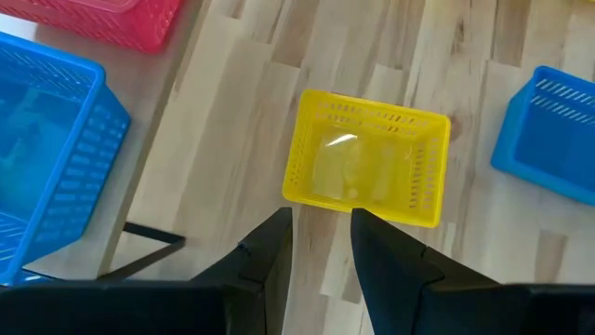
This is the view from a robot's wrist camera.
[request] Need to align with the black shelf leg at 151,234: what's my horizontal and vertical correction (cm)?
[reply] 17.8 centimeters left / 12.7 centimeters down.
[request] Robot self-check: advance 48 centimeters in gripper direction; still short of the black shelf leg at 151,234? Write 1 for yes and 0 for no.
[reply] 0
